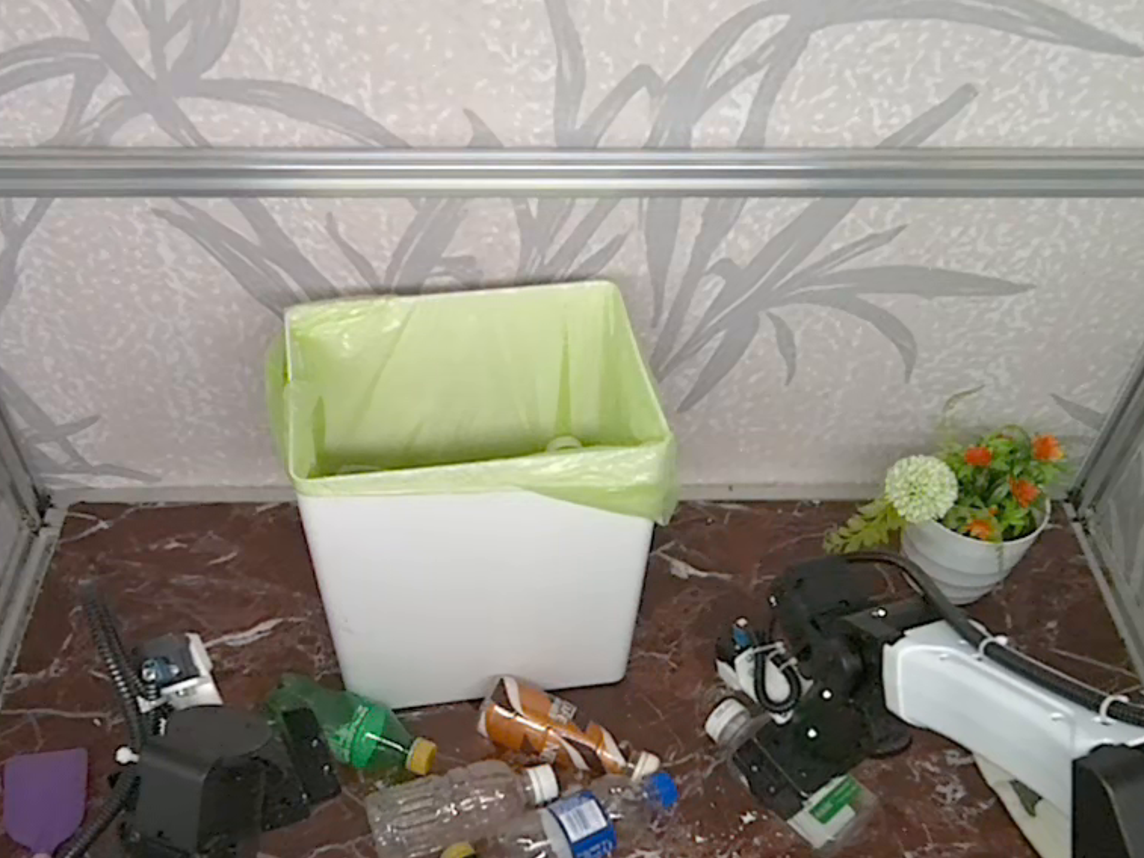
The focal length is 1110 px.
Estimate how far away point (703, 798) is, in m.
1.003
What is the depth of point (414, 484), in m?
0.824
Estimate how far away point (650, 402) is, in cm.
87.1
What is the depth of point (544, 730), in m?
0.988
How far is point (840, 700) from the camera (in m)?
0.756
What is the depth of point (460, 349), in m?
0.993
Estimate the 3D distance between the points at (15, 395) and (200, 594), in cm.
28.7
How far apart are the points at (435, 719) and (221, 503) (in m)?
0.393
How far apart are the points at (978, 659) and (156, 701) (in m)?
0.484
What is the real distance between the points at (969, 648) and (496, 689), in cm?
44.5
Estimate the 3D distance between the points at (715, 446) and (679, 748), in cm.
37.7
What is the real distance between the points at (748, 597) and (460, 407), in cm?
36.4
